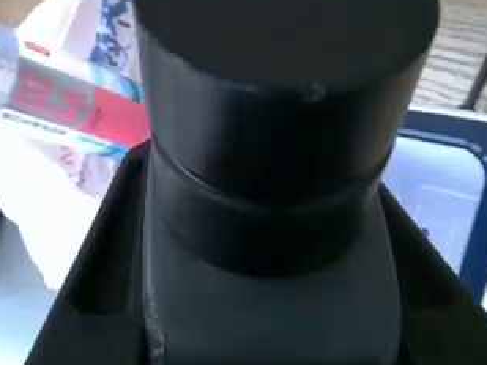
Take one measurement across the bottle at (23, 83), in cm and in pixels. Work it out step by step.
Actual span: about 4.7 cm
Opposite edges: (9, 125), (36, 46)
Apparent span = sqrt((36 - 9)^2 + (125 - 46)^2) = 83 px
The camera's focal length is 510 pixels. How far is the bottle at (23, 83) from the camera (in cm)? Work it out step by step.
Distance from the camera = focal length * actual span / apparent span = 510 * 4.7 / 83 = 28.9 cm
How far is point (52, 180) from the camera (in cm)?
40.0
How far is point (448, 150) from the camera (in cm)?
20.4
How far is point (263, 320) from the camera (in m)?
0.07
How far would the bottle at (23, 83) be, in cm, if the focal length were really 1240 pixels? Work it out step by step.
Distance from the camera = focal length * actual span / apparent span = 1240 * 4.7 / 83 = 70.2 cm
